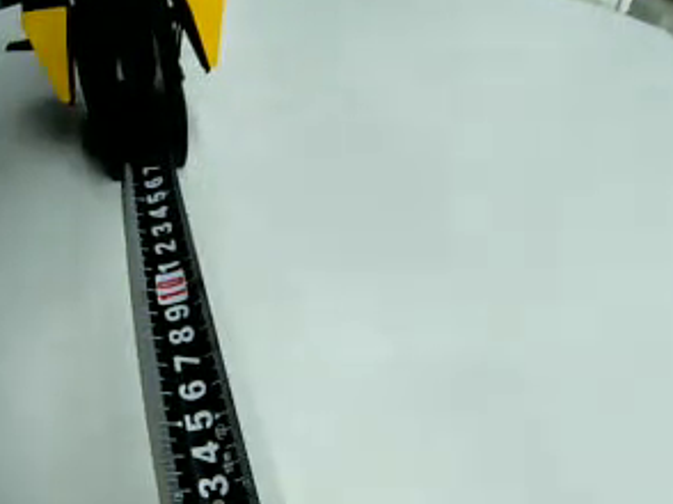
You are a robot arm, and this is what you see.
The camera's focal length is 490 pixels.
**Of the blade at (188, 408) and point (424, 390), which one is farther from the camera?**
point (424, 390)

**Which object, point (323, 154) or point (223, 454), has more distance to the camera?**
point (323, 154)

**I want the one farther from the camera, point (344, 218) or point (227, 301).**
point (344, 218)

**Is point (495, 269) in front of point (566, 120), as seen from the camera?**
yes

